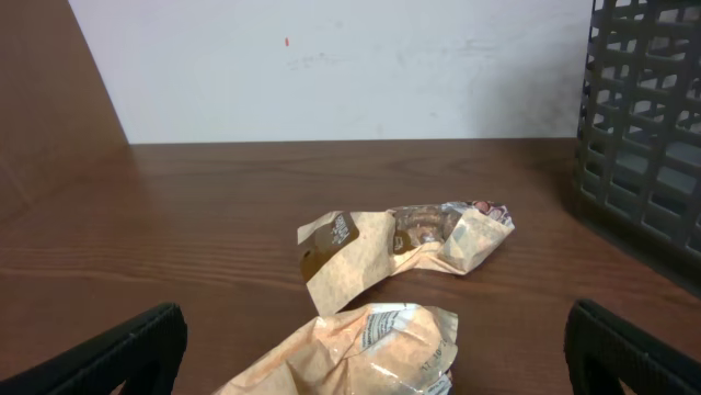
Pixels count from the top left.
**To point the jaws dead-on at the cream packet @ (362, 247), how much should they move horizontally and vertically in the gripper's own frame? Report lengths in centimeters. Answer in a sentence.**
Go 0.8 cm right and 9.7 cm down.

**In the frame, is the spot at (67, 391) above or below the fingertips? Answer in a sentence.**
In the frame, the spot at (67, 391) is below the fingertips.

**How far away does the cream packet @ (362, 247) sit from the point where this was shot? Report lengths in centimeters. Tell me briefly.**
Looks like 30.1 cm.

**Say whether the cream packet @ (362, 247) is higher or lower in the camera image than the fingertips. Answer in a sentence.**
In the camera image, the cream packet @ (362, 247) appears higher than the fingertips.

